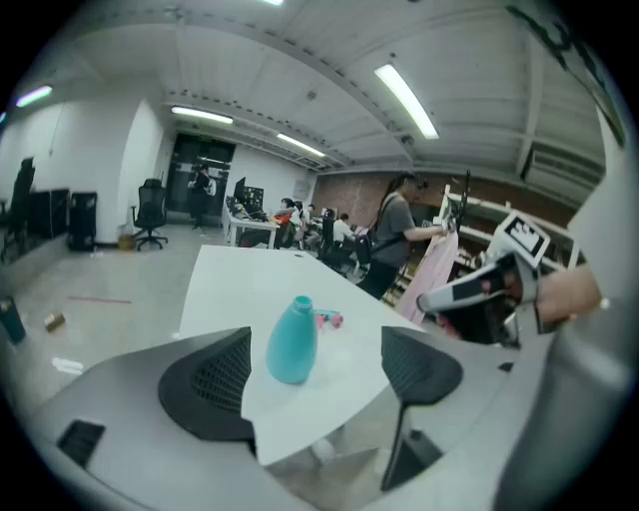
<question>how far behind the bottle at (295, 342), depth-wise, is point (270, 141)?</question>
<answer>around 3.22 m</answer>
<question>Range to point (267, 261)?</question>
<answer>around 0.68 m</answer>
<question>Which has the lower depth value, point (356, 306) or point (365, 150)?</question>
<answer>point (356, 306)</answer>
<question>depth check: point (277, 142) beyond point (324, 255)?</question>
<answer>yes</answer>
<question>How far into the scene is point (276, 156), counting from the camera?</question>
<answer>around 4.58 m</answer>
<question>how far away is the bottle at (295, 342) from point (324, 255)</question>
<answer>around 2.20 m</answer>
